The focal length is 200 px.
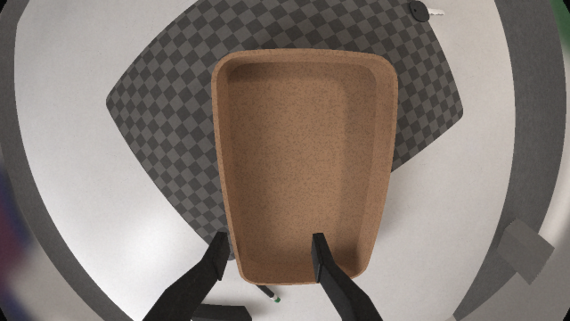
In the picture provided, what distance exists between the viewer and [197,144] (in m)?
0.194

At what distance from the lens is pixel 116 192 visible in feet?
0.698

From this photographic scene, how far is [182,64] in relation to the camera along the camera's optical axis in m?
0.167

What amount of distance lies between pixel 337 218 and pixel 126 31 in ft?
1.124

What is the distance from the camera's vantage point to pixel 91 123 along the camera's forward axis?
18.1cm

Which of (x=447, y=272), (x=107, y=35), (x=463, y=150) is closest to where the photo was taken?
(x=107, y=35)

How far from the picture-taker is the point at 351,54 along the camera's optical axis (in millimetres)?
135

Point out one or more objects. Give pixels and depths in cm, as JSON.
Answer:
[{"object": "tray", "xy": [303, 157], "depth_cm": 19.6}, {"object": "box", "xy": [221, 313], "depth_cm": 26.7}, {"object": "key", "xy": [422, 11], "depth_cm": 14.4}, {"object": "pen", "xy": [269, 293], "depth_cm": 25.7}]

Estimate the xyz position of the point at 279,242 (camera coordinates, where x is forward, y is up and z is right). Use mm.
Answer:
(229, -99, -7)

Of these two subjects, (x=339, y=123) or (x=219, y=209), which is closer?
(x=339, y=123)

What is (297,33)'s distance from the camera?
0.531 feet

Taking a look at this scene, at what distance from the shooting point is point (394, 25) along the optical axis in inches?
6.13

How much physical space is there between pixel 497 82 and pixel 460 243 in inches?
11.87

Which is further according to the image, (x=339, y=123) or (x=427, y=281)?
(x=427, y=281)

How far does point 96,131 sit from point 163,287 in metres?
0.297

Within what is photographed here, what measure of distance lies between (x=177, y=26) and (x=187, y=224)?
0.765 ft

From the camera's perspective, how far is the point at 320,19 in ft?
0.514

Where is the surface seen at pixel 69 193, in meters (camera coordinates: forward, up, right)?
(0.216, -0.062, -0.409)
